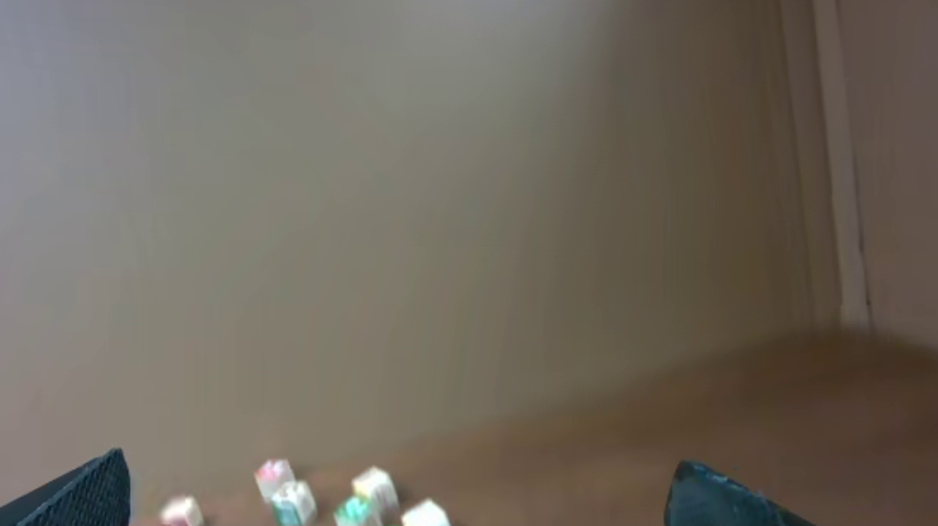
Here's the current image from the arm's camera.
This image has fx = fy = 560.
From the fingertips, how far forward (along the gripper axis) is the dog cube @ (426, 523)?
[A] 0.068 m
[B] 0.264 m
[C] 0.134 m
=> B
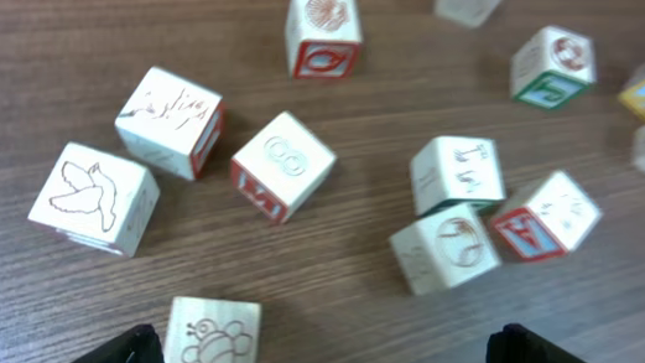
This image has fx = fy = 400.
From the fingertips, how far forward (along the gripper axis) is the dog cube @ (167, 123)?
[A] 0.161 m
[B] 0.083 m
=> B
